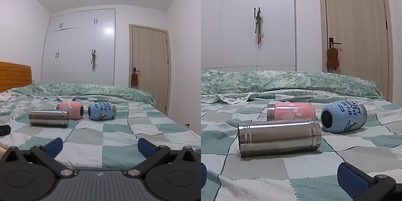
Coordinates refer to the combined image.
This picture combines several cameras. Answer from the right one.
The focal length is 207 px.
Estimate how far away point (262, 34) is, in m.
2.23
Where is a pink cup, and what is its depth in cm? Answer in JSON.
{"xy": [291, 111], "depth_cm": 48.8}
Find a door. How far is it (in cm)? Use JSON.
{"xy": [355, 26], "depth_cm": 216.7}
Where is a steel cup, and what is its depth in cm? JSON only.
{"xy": [280, 138], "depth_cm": 36.1}
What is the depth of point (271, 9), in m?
2.17
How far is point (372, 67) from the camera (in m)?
2.25
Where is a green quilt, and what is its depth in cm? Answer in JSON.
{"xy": [246, 82], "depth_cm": 118.4}
